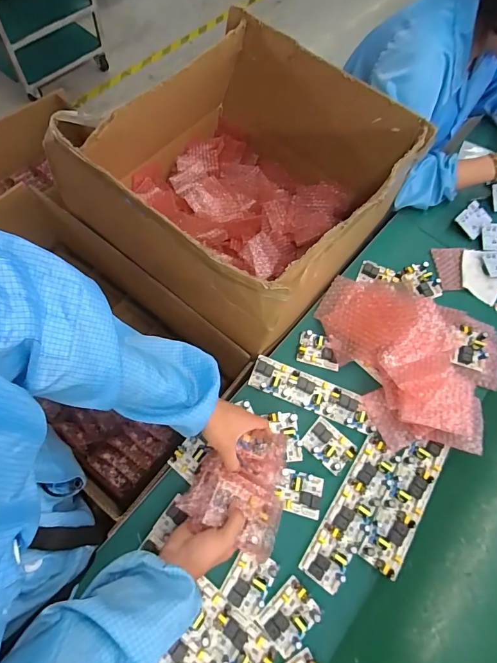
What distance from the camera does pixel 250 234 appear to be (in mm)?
985

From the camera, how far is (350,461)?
2.265 feet

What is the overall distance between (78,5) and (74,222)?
1674mm

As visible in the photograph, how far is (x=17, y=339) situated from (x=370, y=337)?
564mm

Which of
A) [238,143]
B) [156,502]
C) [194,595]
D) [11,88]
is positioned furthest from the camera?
[11,88]

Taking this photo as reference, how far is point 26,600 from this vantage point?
427mm

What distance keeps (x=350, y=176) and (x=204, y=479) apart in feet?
2.547

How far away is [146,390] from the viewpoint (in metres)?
0.467

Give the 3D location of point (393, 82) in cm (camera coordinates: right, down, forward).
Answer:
(31.1, -53.7, 80.2)

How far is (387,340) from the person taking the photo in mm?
681

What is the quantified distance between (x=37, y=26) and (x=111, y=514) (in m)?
2.177

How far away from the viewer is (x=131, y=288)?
0.921m

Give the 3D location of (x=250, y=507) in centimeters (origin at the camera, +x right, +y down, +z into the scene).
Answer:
(0.1, 24.1, 55.4)

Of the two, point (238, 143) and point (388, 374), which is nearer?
point (388, 374)

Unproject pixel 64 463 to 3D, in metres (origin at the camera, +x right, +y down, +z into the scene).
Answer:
(-0.254, 0.178, 0.529)

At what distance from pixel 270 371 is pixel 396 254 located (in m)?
0.429

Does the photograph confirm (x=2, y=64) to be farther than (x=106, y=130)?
Yes

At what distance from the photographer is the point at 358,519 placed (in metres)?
0.662

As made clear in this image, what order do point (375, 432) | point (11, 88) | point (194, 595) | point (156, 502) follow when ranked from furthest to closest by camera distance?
point (11, 88)
point (375, 432)
point (156, 502)
point (194, 595)

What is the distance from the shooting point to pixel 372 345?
0.693m

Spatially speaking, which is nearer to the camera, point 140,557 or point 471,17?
point 140,557

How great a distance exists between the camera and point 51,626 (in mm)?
380

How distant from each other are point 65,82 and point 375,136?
79.41 inches
